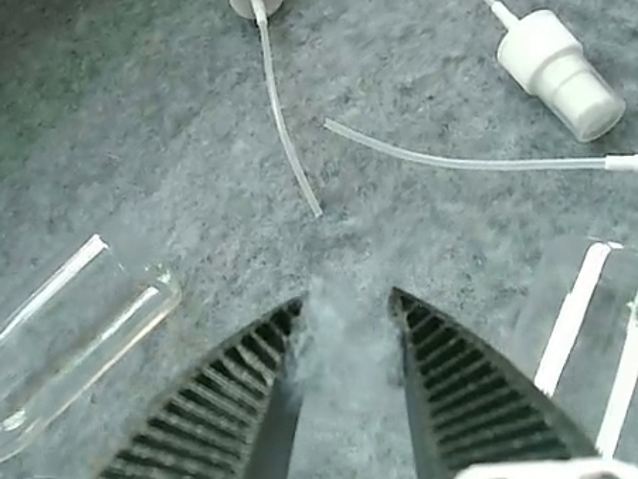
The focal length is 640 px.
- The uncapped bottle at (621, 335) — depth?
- I'd say 178 millimeters.
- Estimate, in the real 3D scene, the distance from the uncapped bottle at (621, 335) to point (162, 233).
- I'd say 170 millimeters.
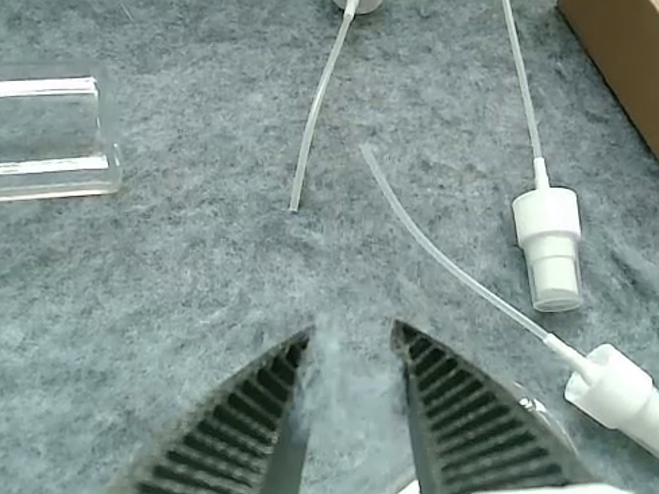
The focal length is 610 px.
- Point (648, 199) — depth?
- I'd say 246 millimeters.
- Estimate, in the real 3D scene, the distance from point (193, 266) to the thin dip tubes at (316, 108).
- I'd say 72 millimeters.
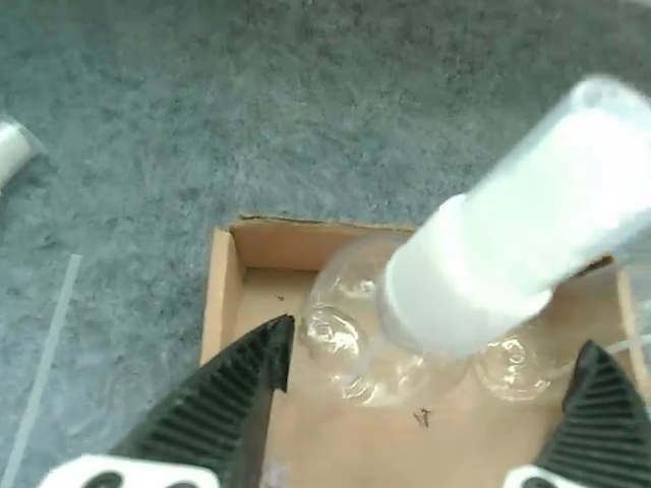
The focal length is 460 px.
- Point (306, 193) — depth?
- I'd say 206 millimeters.
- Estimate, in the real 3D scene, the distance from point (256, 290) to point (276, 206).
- I'd say 39 millimeters.
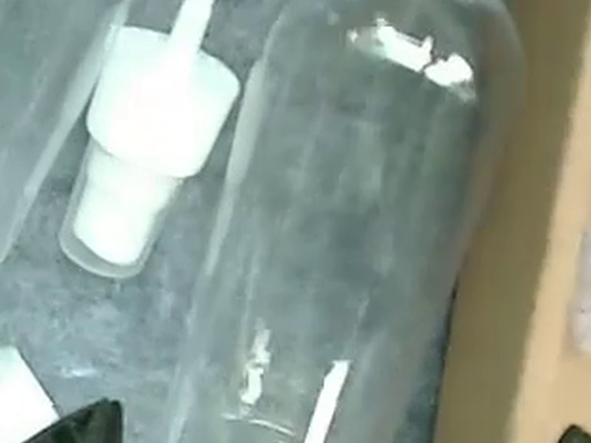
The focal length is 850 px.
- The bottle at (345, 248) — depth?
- I'd say 171 millimeters.
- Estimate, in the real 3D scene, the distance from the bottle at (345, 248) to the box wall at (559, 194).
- I'd say 50 millimeters.
